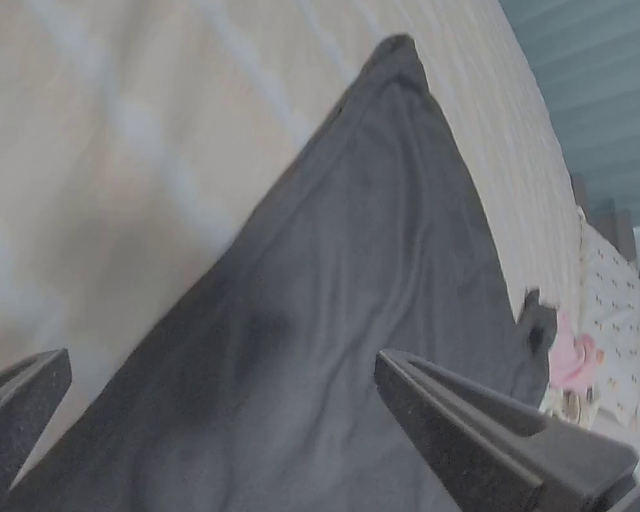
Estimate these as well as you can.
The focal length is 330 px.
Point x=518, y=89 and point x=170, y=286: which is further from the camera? point x=518, y=89
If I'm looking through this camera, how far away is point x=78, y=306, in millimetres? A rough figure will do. 95
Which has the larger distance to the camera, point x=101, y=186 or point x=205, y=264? point x=205, y=264
